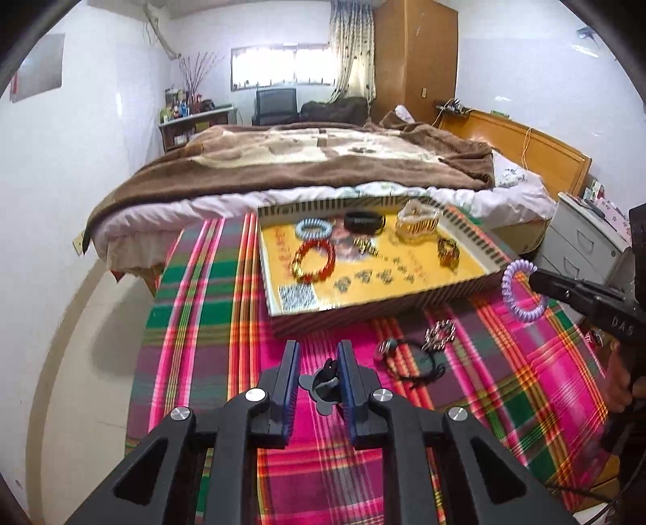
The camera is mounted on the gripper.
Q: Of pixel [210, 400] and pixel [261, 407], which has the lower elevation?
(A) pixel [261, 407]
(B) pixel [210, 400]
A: (B) pixel [210, 400]
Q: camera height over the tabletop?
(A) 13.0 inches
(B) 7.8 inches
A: (B) 7.8 inches
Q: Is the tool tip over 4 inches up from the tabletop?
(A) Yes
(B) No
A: (B) No
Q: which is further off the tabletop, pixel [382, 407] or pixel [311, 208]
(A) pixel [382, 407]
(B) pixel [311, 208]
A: (A) pixel [382, 407]
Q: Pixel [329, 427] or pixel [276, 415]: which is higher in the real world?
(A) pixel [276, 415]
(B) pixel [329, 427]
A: (A) pixel [276, 415]
